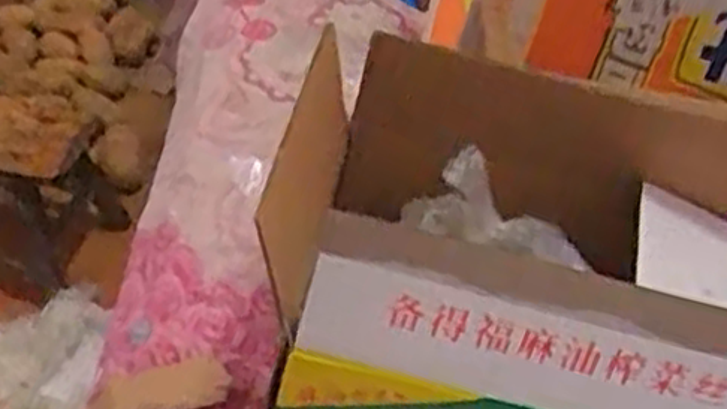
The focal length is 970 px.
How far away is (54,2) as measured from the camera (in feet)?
5.65

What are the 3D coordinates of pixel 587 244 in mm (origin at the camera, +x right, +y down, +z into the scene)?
(181, 33, 789)

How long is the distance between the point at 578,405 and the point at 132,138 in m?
1.10

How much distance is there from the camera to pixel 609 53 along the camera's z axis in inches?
34.70

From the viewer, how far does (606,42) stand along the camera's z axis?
34.34 inches

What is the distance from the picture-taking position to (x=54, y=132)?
1269mm

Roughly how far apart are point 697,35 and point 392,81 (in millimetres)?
312

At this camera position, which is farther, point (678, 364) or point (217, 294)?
point (217, 294)

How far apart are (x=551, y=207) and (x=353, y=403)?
22.9 cm

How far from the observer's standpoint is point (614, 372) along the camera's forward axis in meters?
0.62

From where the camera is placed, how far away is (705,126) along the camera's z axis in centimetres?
72.8

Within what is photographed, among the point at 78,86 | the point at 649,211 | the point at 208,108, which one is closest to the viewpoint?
the point at 649,211

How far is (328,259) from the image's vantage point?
0.60 metres

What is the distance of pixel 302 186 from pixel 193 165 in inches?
13.31

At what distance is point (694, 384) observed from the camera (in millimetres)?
621

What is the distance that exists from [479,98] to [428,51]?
5.1 cm

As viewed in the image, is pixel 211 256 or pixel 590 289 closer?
pixel 590 289

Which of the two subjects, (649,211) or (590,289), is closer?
(590,289)

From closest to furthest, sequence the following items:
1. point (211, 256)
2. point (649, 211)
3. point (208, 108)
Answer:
point (649, 211)
point (211, 256)
point (208, 108)

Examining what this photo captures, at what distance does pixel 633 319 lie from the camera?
1.981 feet

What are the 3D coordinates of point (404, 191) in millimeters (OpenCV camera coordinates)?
(32, -10, 752)

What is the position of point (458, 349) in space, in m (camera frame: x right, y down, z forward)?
(0.061, 0.094, 0.624)

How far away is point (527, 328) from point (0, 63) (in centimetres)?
132.5
